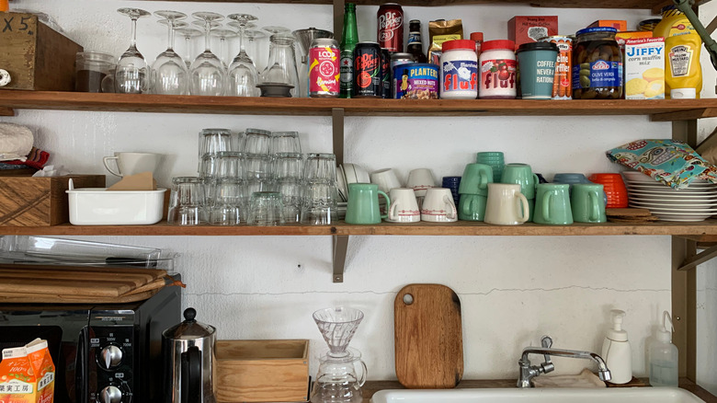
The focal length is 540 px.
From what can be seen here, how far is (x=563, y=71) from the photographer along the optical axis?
157cm

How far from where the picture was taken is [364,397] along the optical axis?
1704mm

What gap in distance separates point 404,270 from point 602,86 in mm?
815

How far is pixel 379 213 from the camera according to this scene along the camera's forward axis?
1506 mm

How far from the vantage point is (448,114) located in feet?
5.74

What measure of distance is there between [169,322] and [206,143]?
55 centimetres

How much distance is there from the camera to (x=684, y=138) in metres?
1.81

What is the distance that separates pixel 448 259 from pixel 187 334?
862 millimetres

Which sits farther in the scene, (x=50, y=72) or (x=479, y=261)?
(x=479, y=261)

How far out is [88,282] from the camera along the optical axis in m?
1.47

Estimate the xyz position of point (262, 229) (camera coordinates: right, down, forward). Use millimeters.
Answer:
(-253, 74, 1437)

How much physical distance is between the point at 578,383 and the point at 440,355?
45cm

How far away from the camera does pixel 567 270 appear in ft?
6.07

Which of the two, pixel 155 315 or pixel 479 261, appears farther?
pixel 479 261

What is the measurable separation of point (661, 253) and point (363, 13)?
1286 mm

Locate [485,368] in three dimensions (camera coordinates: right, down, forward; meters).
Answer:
(0.43, 0.56, 1.83)

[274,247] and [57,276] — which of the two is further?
[274,247]

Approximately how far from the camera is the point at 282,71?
1.59 meters

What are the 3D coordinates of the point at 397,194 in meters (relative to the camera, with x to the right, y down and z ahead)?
(0.11, -0.02, 1.54)

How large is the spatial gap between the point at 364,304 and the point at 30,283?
966mm

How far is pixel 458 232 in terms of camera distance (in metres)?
1.45
